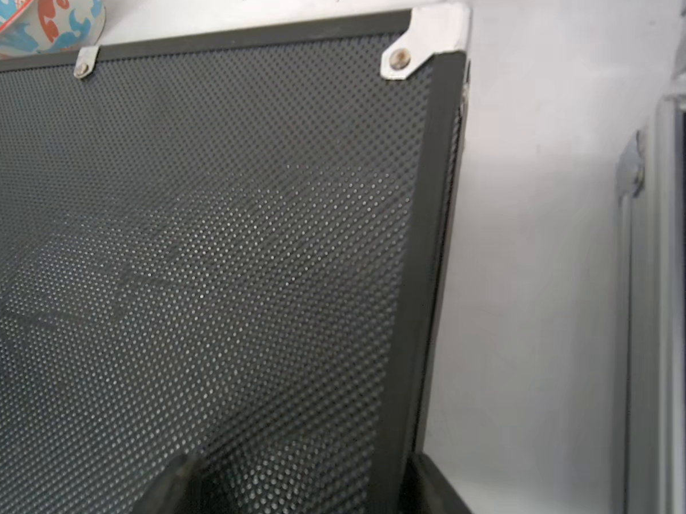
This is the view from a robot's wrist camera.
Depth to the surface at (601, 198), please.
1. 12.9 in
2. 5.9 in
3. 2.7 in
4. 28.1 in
2.
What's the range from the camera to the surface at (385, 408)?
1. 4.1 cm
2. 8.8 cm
2.
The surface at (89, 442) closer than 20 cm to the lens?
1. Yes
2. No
1.
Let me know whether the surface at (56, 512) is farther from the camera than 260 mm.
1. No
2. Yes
1.
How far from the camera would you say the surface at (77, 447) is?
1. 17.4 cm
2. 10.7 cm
2.
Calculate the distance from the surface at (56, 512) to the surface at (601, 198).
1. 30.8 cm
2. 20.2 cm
2.
